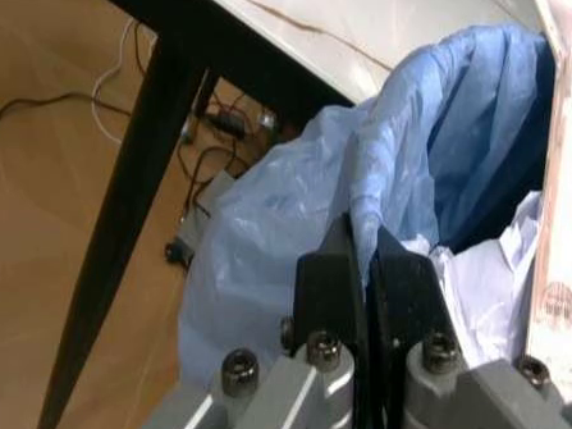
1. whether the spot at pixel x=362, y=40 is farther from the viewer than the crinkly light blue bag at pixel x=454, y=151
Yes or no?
yes
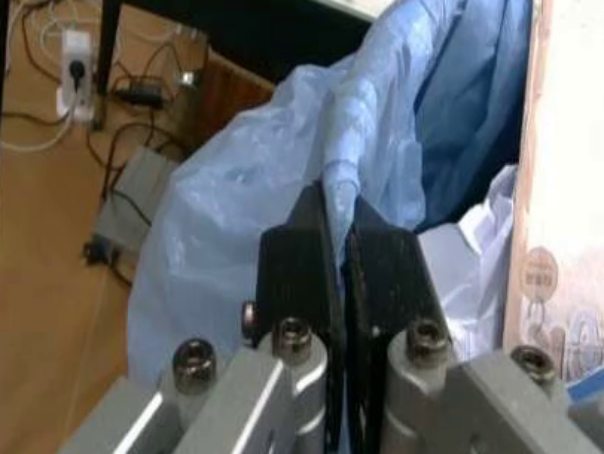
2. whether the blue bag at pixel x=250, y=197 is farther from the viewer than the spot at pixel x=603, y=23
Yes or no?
no
